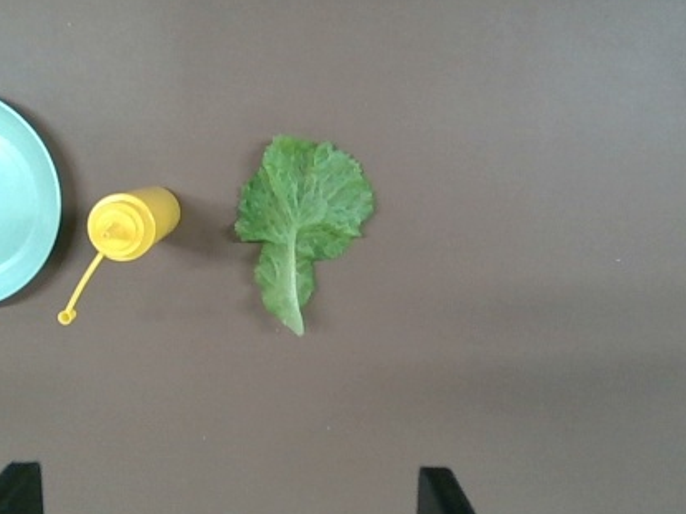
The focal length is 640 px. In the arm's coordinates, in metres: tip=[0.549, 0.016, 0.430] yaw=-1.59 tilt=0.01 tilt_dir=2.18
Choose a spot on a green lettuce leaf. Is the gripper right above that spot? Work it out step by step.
Green lettuce leaf: pixel (304, 205)
Going straight down, the gripper lands at: (267, 258)
Offset right in the picture ≈ 0.033 m
Offset up in the picture ≈ 0.047 m
Picture right, in the arm's axes = (cos(yaw), sin(yaw)) = (cos(-1.59), sin(-1.59)) = (-0.019, -1.000)
Picture up, in the arm's axes = (-sin(yaw), cos(yaw)) = (1.000, -0.019)
Move = offset right · picture right + offset up · picture up = 0.033 · (-0.019, -1.000) + 0.047 · (1.000, -0.019) = (0.046, -0.034) m
Target = tip + move = (0.549, 0.016) + (0.046, -0.034) = (0.595, -0.018) m
Length of the move = √(0.046² + (-0.034)²) = 0.057 m
Lined up (within 0.02 m)? 0.057 ≥ 0.02, so no
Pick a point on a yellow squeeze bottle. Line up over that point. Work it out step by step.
Yellow squeeze bottle: pixel (129, 222)
Going straight down, the gripper lands at: (267, 258)
Offset right in the picture ≈ -0.091 m
Offset up in the picture ≈ 0.044 m
Picture right, in the arm's axes = (cos(yaw), sin(yaw)) = (cos(-1.59), sin(-1.59)) = (-0.019, -1.000)
Picture up, in the arm's axes = (-sin(yaw), cos(yaw)) = (1.000, -0.019)
Move = offset right · picture right + offset up · picture up = -0.091 · (-0.019, -1.000) + 0.044 · (1.000, -0.019) = (0.046, 0.090) m
Target = tip + move = (0.549, 0.016) + (0.046, 0.090) = (0.595, 0.106) m
Length of the move = √(0.046² + 0.090²) = 0.101 m
Lined up before moving (within 0.02 m)? 0.101 ≥ 0.02, so no
